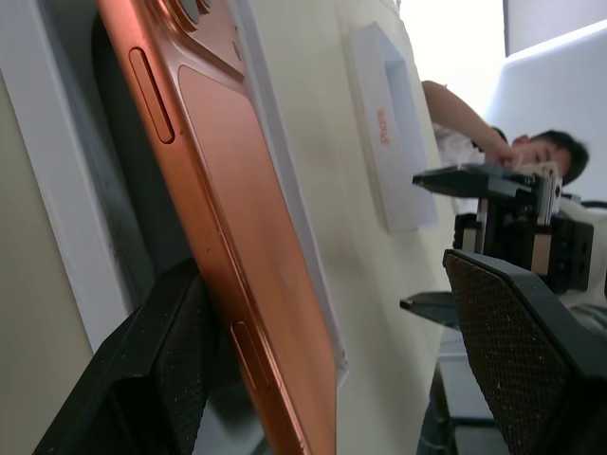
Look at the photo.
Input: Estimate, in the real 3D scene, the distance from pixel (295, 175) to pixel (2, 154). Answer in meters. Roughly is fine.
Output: 0.12m
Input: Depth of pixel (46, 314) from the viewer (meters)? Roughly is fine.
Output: 0.09m
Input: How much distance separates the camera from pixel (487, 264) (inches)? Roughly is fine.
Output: 3in
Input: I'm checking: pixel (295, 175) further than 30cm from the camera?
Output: No
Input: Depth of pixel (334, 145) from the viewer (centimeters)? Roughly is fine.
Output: 26cm
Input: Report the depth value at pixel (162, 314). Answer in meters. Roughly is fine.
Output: 0.07m
